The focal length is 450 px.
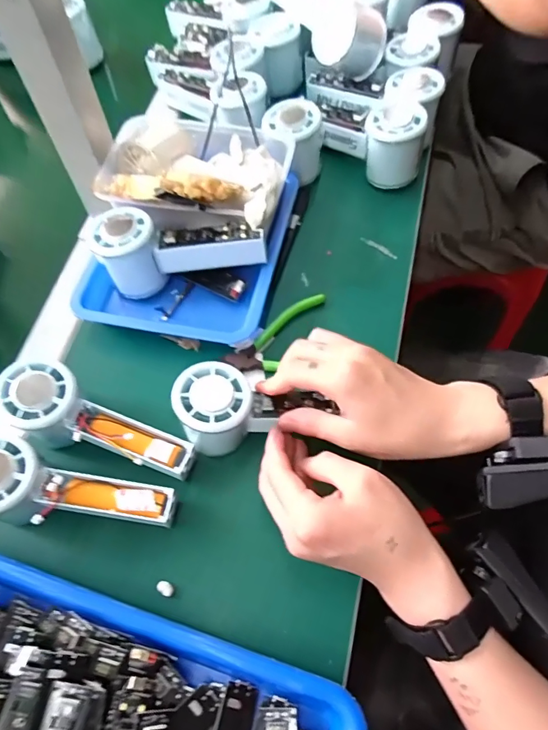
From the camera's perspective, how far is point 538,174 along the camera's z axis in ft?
2.20

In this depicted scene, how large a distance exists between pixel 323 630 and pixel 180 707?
0.352 ft

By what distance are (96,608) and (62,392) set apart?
0.16 m

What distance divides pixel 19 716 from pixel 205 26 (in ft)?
2.34

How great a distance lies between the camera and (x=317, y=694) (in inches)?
9.90

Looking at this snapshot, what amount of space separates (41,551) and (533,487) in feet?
1.17

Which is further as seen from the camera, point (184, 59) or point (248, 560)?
point (184, 59)

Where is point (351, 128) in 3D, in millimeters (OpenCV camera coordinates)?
(79, -237, 510)

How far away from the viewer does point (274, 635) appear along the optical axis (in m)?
0.29

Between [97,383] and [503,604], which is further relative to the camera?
[97,383]

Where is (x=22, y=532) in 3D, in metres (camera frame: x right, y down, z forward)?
(-0.200, 0.135, 0.335)

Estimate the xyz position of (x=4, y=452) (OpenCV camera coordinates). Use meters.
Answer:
(-0.191, 0.064, 0.308)

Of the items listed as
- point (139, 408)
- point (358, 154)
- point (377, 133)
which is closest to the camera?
point (139, 408)

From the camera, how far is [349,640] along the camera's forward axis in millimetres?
293

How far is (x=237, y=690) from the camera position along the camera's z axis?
268 millimetres

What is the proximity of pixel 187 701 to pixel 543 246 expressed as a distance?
2.503 feet

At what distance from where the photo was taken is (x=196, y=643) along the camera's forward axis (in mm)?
267

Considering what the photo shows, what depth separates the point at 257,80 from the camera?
51.9cm

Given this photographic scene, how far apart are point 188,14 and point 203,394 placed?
534 millimetres

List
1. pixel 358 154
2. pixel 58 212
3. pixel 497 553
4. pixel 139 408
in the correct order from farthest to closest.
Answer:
pixel 58 212 → pixel 358 154 → pixel 139 408 → pixel 497 553

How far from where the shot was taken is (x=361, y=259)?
0.47 metres

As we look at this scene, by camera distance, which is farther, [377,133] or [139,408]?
[377,133]

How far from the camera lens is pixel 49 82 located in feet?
1.29
